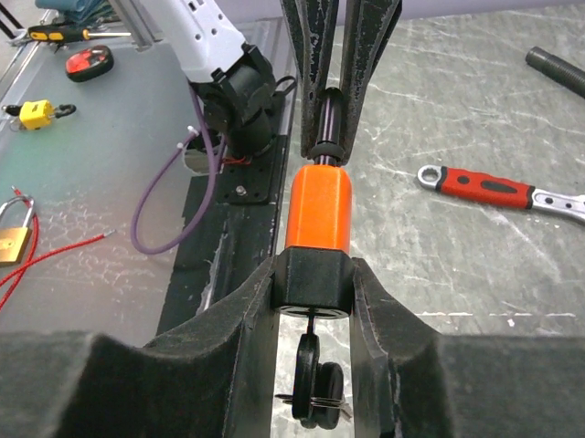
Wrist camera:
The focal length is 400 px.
Is the spot at pixel (179, 238) more in the foreground than the spot at pixel (335, 184)?
=> no
Is the spot at pixel (378, 73) more in the foreground than the spot at pixel (256, 391)?
=> no
Is the spot at pixel (275, 69) more in the foreground than the spot at pixel (387, 360)?
=> no
Find the distance between the spot at pixel (175, 45) and the camera.
=> The spot at pixel (175, 45) sits about 41.9 cm away.
Estimate how far the spot at pixel (378, 73) lies from the spot at pixel (275, 69) in the physical scene.
=> My estimate is 16.8 cm.
